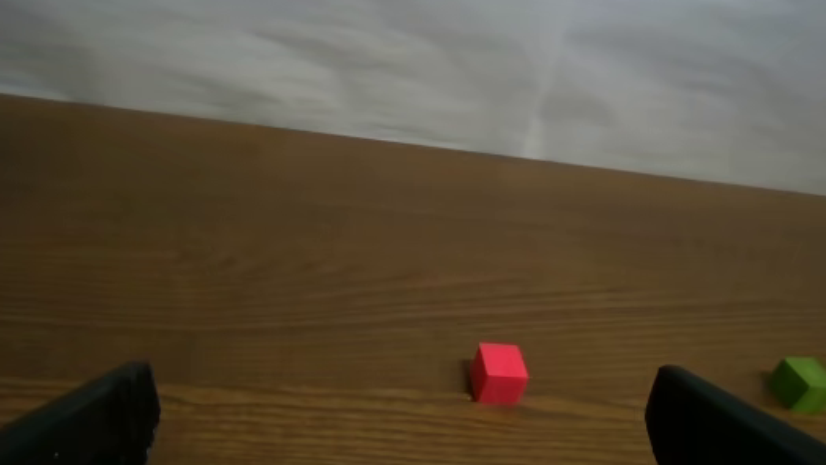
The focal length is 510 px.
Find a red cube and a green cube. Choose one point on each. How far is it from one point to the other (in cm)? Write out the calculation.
Red cube: at (498, 374), depth ~ 30.4 cm
Green cube: at (804, 385), depth ~ 34.8 cm
Gap in the image plane ~ 22.1 cm
Depth gap = 34.8 - 30.4 = 4.4 cm
Distance = sqrt(gap in the image plane**2 + depth gap**2) = sqrt(22.1**2 + 4.4**2) = 22.5 cm
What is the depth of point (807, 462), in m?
0.062
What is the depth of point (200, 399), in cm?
28.5
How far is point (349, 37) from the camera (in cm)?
58.4
